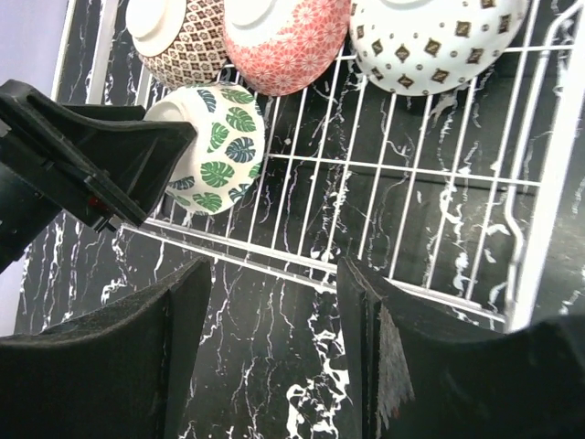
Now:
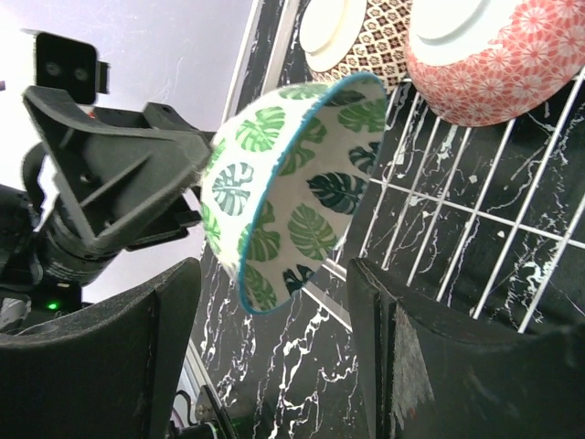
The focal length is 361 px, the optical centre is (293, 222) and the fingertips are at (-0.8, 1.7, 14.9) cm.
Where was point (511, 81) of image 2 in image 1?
[299, 58]
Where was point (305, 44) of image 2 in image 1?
[132, 29]
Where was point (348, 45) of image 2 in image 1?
[175, 32]
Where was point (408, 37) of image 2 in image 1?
[224, 27]
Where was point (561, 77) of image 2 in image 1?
[328, 56]
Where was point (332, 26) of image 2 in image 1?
[157, 15]
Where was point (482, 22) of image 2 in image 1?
[274, 14]
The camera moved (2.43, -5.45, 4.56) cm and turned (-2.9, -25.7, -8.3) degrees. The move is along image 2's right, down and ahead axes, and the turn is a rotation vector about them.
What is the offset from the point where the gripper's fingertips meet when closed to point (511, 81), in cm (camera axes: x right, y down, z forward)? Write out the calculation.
Match in image 1: (299, 58)
Lens distortion: small
Corrected for the turn = (299, 58) rotated by (2.9, 25.7, 8.3) degrees = (507, 27)
Parallax in y = 27 - 81 = -54 px
Pixels from centre = 27 - 222 = -195 px
Depth = (focal length * move down - pixels from centre * move ahead) / parallax = (361 * (-5.45) - (-195) * 4.56) / (-54) = (-1967.45 - (-889.2)) / (-54) = -1078.25 / (-54) = 20.0 cm
Right of the camera: about 12.3 cm
Down from the camera: about -7.9 cm
Offset = (right, down, depth) - fingertips = (12.3, -7.9, 20.0) - (-0.8, 1.7, 14.9) = (13.1, -9.6, 5.1) cm
Between the fingers? no
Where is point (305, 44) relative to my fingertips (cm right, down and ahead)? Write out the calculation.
Match in image 1: (132, 29)
Lens distortion: small
Corrected for the turn = (132, 29) rotated by (2.9, 25.7, 8.3) degrees = (330, 11)
Parallax in y = 11 - 44 = -33 px
Pixels from centre = 11 - 222 = -211 px
Depth = (focal length * move down - pixels from centre * move ahead) / parallax = (361 * (-5.45) - (-211) * 4.56) / (-33) = (-1967.45 - (-962.16)) / (-33) = -1005.29 / (-33) = 30.5 cm
Right of the camera: about 1.1 cm
Down from the camera: about -15.2 cm
Offset = (right, down, depth) - fingertips = (1.1, -15.2, 30.5) - (-0.8, 1.7, 14.9) = (1.9, -16.9, 15.6) cm
Between the fingers? no
